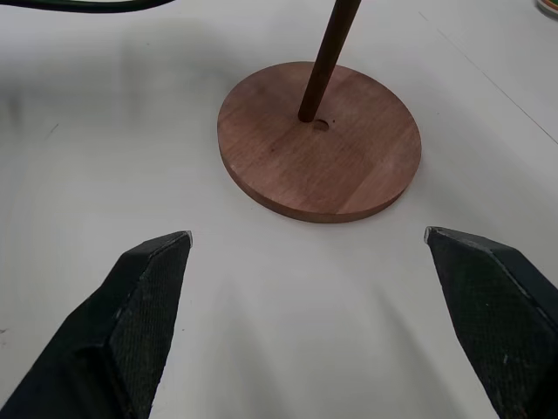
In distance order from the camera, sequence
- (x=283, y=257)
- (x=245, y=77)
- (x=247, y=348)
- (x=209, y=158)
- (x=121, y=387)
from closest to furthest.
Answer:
(x=121, y=387), (x=247, y=348), (x=283, y=257), (x=209, y=158), (x=245, y=77)

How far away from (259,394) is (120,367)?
11.0 centimetres

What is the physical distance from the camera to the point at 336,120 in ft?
0.787

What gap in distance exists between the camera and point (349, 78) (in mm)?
264

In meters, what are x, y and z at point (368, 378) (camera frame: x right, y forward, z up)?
(0.044, 0.161, -0.080)

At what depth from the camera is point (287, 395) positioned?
15.5cm

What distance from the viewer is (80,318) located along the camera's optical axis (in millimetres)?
61

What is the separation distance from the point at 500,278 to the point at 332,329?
0.114 meters

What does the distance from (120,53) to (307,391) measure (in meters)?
0.273

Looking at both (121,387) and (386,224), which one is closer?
(121,387)

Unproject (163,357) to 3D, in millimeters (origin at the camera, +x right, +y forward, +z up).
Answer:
(-26, 81, -35)

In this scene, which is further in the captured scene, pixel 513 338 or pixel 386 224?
pixel 386 224

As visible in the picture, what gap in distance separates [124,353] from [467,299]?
76 millimetres

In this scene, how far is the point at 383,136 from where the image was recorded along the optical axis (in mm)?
236

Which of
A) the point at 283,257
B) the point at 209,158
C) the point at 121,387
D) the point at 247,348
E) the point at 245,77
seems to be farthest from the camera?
the point at 245,77

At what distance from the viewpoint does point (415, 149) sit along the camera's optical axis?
0.763ft

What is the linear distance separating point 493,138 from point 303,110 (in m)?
0.154

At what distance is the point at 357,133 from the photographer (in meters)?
0.235

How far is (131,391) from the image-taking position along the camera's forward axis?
0.209 ft

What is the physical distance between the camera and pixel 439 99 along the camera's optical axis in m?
0.280

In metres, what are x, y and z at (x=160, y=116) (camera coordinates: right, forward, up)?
(-0.079, 0.239, 0.065)

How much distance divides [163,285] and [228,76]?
0.224m

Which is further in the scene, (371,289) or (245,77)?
(245,77)
